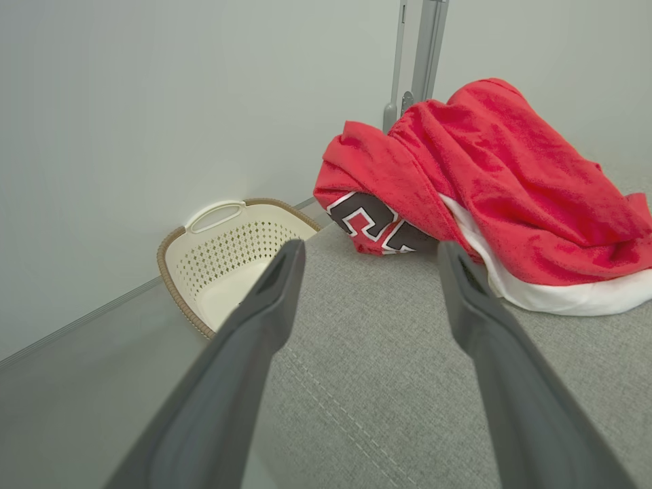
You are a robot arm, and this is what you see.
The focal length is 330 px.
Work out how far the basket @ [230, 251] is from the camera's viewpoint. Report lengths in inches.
Maybe 27.3 in.
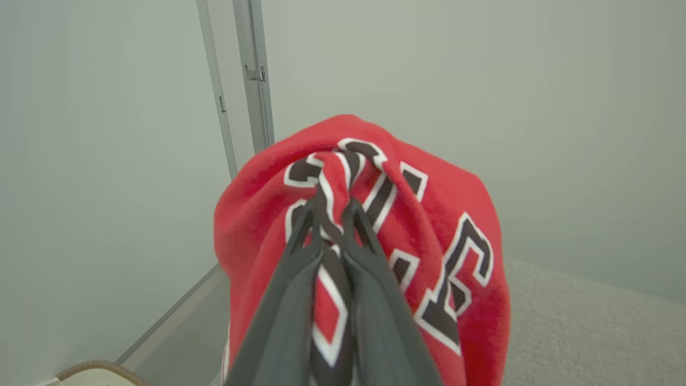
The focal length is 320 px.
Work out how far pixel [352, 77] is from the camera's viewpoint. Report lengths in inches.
Maybe 25.5 in.
